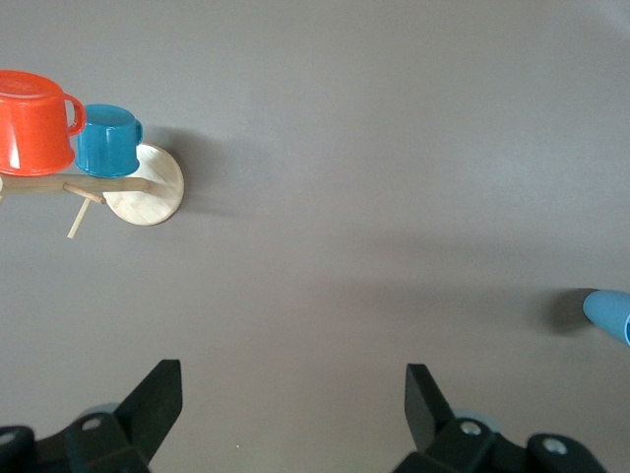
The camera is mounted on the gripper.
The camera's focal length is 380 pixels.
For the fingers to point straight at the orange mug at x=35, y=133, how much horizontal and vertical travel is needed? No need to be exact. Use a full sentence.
Lining the jaws up with the orange mug at x=35, y=133 requires a translation of 237 mm to the left and 141 mm up.
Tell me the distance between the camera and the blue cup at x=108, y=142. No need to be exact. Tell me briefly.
The depth of the blue cup at x=108, y=142 is 458 mm.
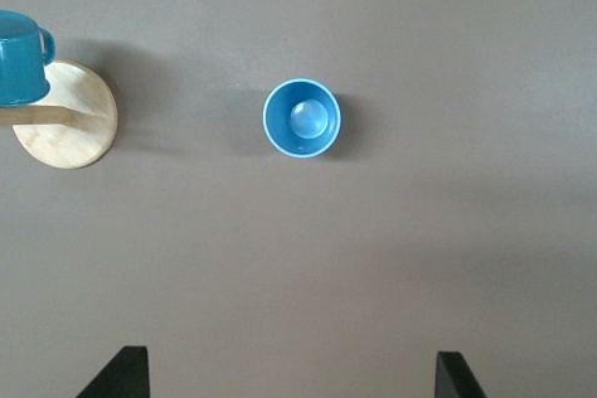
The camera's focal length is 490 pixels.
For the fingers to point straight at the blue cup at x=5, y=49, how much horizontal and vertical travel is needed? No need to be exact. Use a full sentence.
Lining the jaws up with the blue cup at x=5, y=49 requires a translation of 279 mm to the left and 169 mm up.
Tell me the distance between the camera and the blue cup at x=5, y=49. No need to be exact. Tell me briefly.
The depth of the blue cup at x=5, y=49 is 440 mm.
